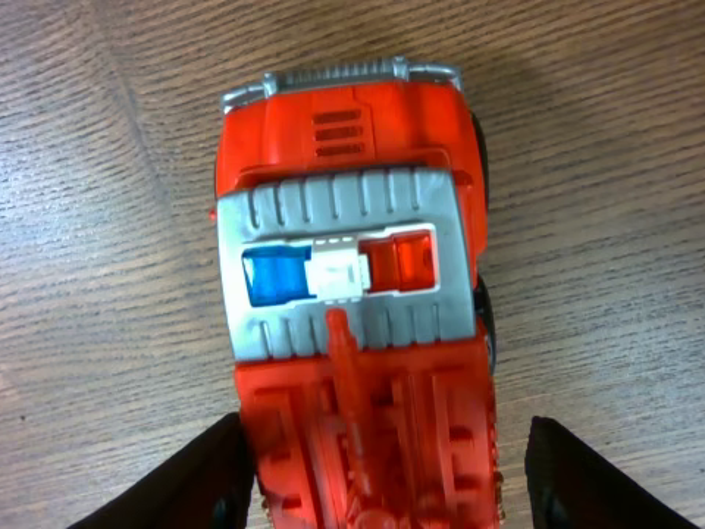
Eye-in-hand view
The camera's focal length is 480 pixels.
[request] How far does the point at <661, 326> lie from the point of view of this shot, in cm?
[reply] 14.5 centimetres from the camera.
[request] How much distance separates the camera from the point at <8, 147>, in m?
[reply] It's roughly 0.142 metres from the lens.
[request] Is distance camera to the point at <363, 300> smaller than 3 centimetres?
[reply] No
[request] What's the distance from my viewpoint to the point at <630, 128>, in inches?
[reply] Its depth is about 5.0 inches.
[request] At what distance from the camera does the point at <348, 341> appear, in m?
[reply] Roughly 0.076 metres.
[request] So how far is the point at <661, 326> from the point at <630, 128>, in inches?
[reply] About 2.5 inches.
